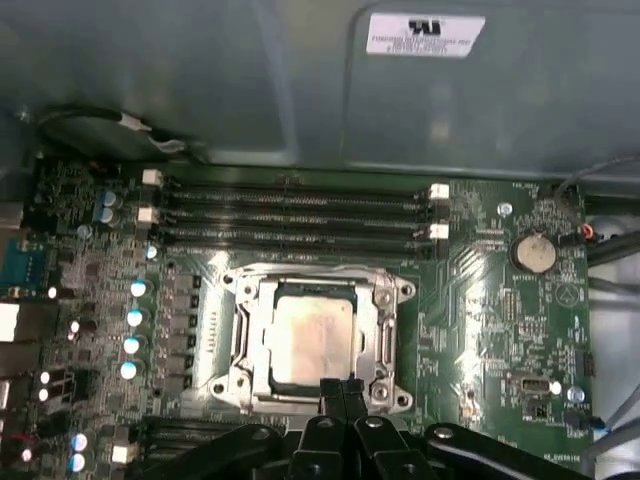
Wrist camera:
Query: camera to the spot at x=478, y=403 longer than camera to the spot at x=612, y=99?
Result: yep
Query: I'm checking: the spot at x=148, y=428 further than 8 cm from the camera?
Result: yep
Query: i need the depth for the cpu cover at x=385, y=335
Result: 19.9 cm
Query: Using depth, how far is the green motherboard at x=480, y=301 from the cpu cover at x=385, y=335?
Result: 5.4 cm
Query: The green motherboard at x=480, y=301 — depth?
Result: 20.7 cm
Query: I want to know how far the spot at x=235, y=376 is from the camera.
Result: 19.9 cm
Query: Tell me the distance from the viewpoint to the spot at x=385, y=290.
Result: 20.3 cm
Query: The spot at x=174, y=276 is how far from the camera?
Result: 21.1 cm
